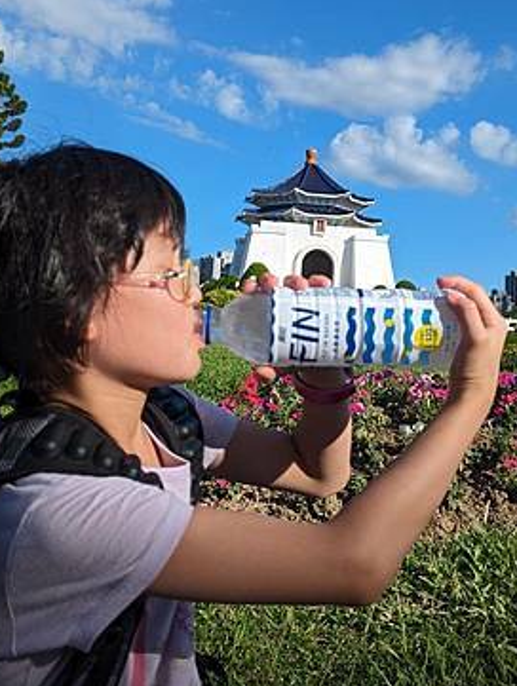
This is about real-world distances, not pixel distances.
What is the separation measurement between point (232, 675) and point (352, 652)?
401 millimetres

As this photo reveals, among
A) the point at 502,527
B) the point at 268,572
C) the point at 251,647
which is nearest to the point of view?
the point at 268,572

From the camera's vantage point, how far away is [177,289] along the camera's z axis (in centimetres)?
144

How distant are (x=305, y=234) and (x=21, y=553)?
45.7 m

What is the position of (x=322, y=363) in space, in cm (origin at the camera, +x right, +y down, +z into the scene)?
(13, 4, 176)

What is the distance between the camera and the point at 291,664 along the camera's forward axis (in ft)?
9.43

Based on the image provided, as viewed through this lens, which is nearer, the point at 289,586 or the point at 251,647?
the point at 289,586

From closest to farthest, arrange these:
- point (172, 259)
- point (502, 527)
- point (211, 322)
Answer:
1. point (172, 259)
2. point (211, 322)
3. point (502, 527)

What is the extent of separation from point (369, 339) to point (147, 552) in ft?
2.50

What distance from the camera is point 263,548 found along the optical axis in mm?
1192

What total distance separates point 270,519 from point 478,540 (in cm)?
282

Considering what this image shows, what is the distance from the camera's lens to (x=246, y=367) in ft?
38.2

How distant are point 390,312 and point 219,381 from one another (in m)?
7.50

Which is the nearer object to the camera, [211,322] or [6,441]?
[6,441]

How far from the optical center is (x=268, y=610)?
3226mm

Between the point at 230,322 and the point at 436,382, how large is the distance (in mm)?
3756

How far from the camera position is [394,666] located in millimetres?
2838

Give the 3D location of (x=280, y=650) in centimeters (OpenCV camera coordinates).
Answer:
(7, 100, 294)

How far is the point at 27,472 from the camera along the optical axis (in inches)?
46.2

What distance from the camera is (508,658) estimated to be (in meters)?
2.88

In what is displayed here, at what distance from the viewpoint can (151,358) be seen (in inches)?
54.5

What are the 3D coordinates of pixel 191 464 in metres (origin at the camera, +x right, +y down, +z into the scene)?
(-0.12, 0.22, 1.63)

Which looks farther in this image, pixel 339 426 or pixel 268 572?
pixel 339 426
